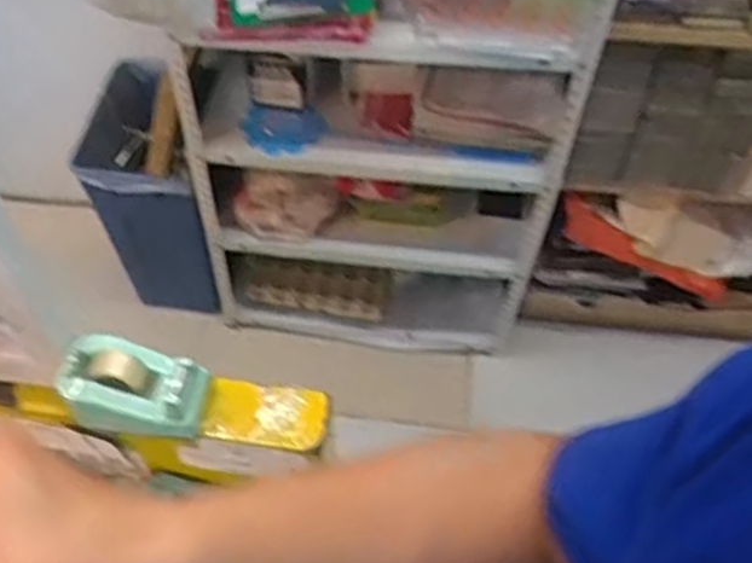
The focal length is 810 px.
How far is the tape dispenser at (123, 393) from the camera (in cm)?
58.7
